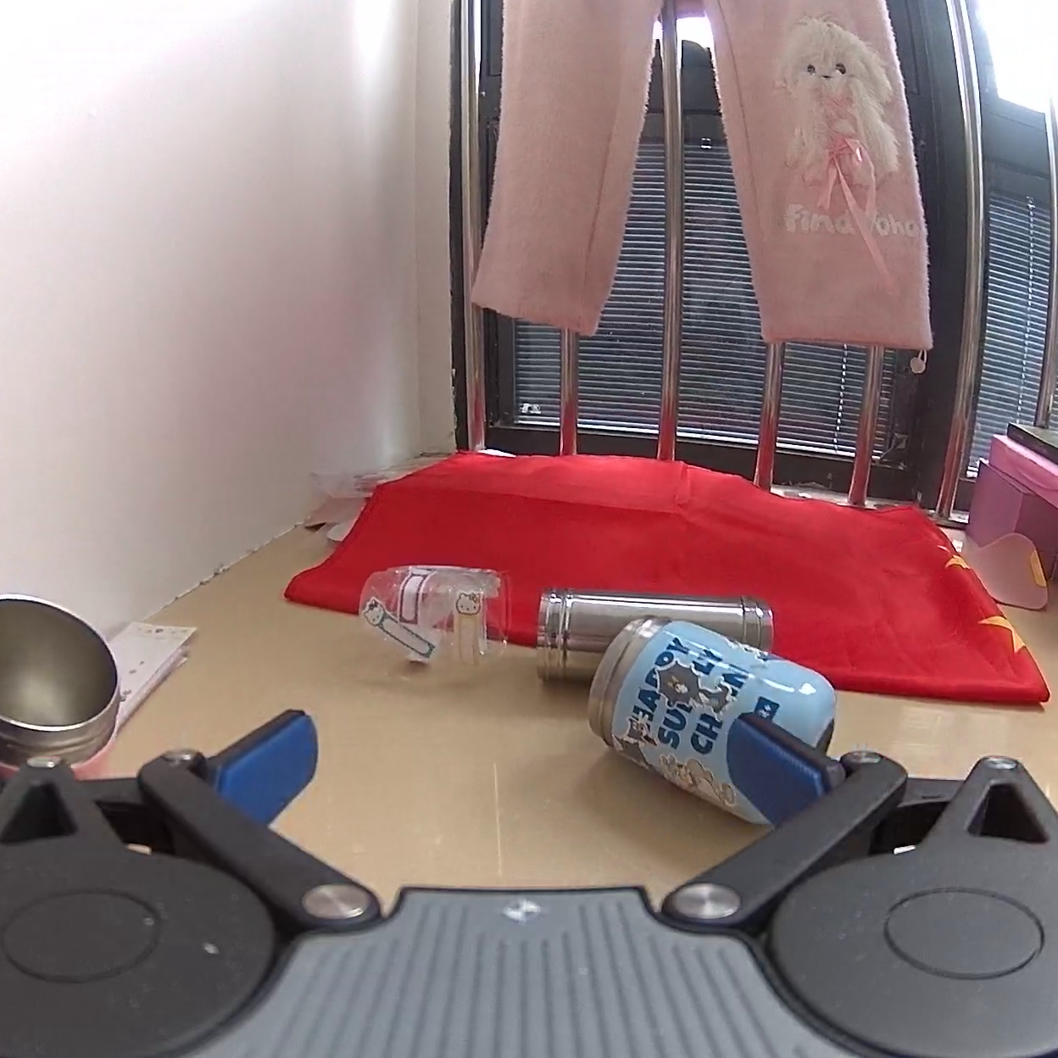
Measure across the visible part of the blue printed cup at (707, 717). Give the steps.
True size ≈ 7.9 cm
Opposite edges: (675, 784), (742, 644)
Apparent size = sqrt((742 - 675)^2 + (784 - 644)^2) = 155 px
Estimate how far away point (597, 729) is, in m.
0.337
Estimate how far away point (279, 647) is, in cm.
47.1
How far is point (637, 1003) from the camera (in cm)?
4.2
